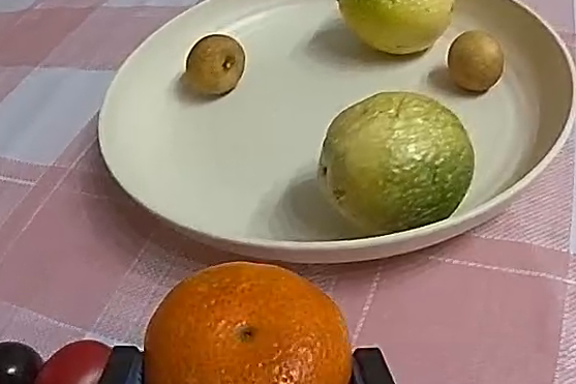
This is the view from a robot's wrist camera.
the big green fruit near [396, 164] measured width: 4.9 centimetres.
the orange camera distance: 10.7 centimetres.
